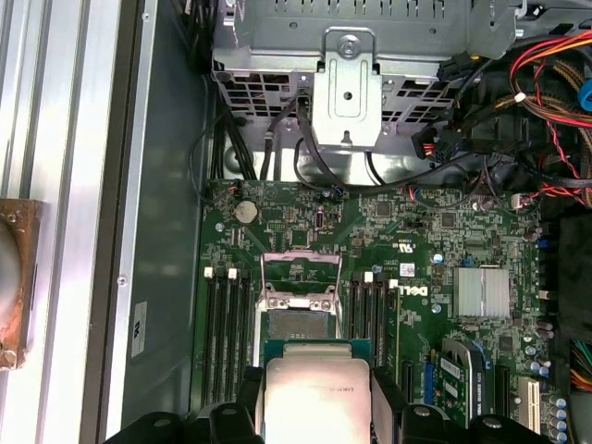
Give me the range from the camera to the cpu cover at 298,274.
About 12.8 inches.
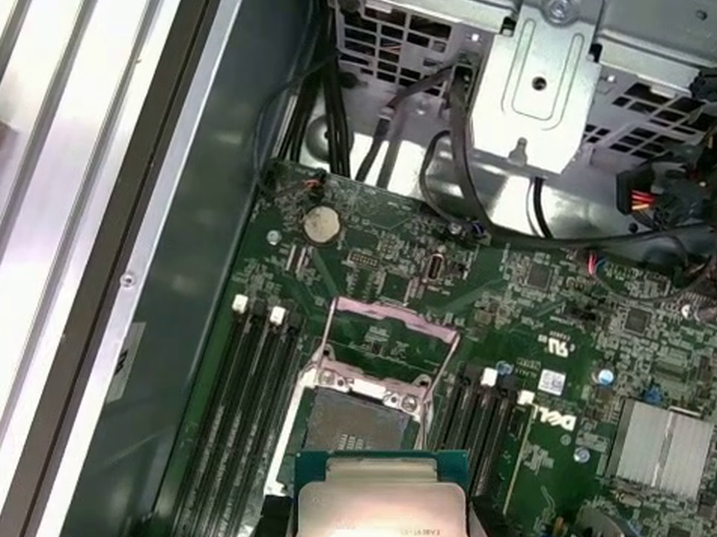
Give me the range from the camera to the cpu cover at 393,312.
About 12.9 inches.
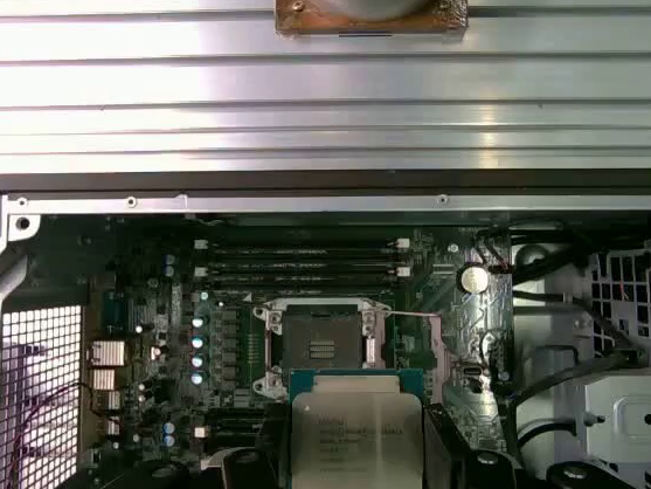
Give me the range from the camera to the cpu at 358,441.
About 5.9 inches.
